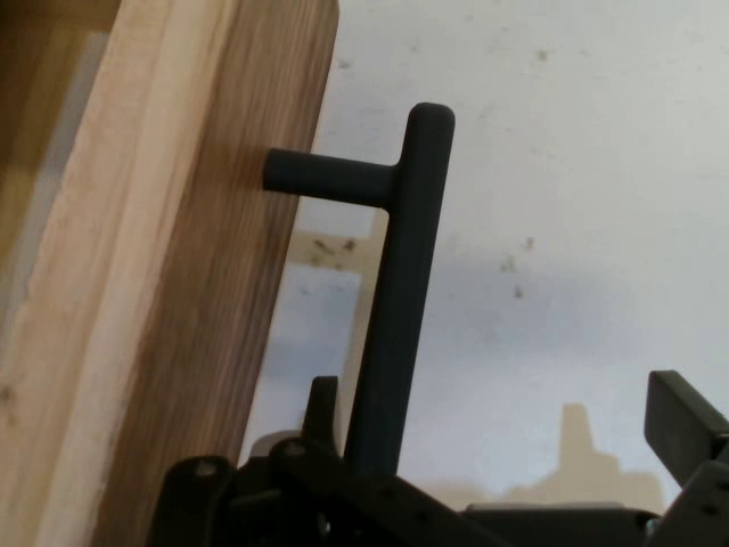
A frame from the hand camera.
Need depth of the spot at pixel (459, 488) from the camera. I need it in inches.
9.7 inches.

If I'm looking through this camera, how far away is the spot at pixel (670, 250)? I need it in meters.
Approximately 0.264 meters.

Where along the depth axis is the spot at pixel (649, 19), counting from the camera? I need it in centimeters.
About 29.5 centimeters.

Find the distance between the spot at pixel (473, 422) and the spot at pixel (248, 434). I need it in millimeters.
That's roughly 84 millimeters.

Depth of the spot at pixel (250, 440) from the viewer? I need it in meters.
It's 0.259 meters away.

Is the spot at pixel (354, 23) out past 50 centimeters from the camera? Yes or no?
no

